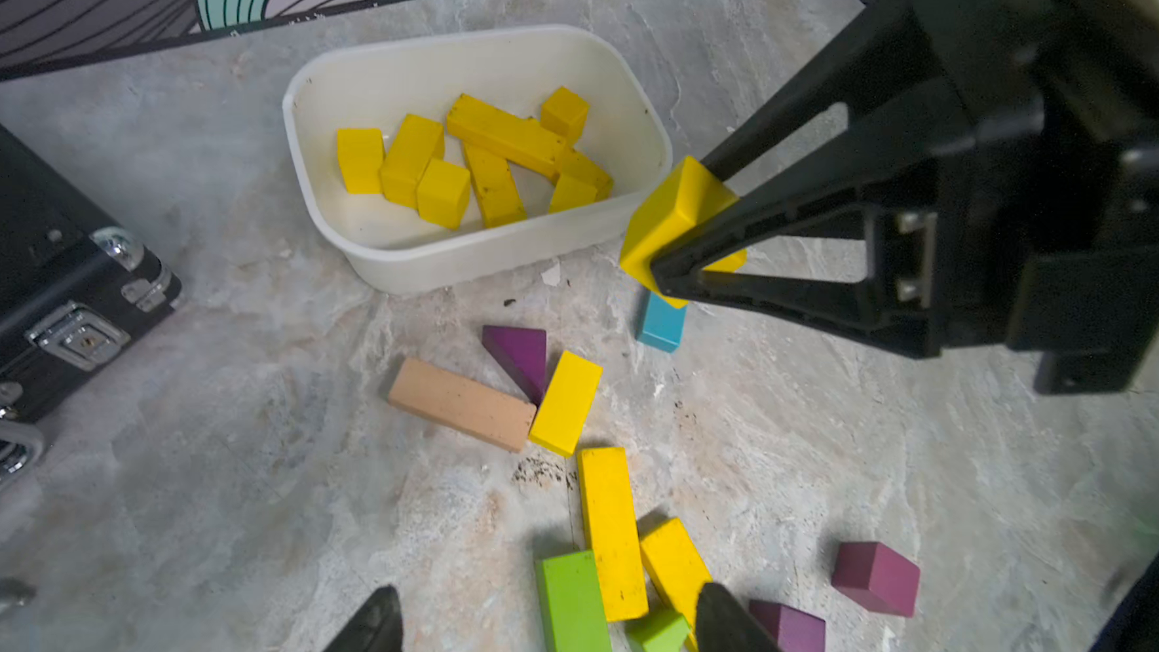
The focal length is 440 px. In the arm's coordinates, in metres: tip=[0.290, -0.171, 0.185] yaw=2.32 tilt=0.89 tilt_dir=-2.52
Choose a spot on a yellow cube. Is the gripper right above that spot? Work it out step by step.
Yellow cube: at (419, 139)
Going straight down, the gripper lands at: (503, 572)
Offset right in the image ≈ -0.074 m
Offset up in the image ≈ 0.270 m
Image right, in the arm's axes = (cos(yaw), sin(yaw)) = (cos(2.32), sin(2.32)) = (-0.681, 0.732)
Image up, in the arm's axes = (-sin(yaw), cos(yaw)) = (-0.732, -0.681)
Move = offset right · image right + offset up · image up = -0.074 · (-0.681, 0.732) + 0.270 · (-0.732, -0.681) = (-0.147, -0.238) m
Target = tip + move = (0.290, -0.171) + (-0.147, -0.238) = (0.143, -0.409) m
Distance to move = √((-0.147)² + (-0.238)²) = 0.280 m
Lined up (within 0.02 m)? 0.280 ≥ 0.02, so no
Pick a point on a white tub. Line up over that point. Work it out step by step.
White tub: at (358, 88)
Going straight down, the gripper lands at: (503, 572)
Offset right in the image ≈ -0.117 m
Offset up in the image ≈ 0.294 m
Image right, in the arm's axes = (cos(yaw), sin(yaw)) = (cos(2.32), sin(2.32)) = (-0.681, 0.732)
Image up, in the arm's axes = (-sin(yaw), cos(yaw)) = (-0.732, -0.681)
Move = offset right · image right + offset up · image up = -0.117 · (-0.681, 0.732) + 0.294 · (-0.732, -0.681) = (-0.136, -0.286) m
Target = tip + move = (0.290, -0.171) + (-0.136, -0.286) = (0.154, -0.457) m
Distance to move = √((-0.136)² + (-0.286)²) = 0.317 m
Lined up before moving (within 0.02 m)? 0.317 ≥ 0.02, so no
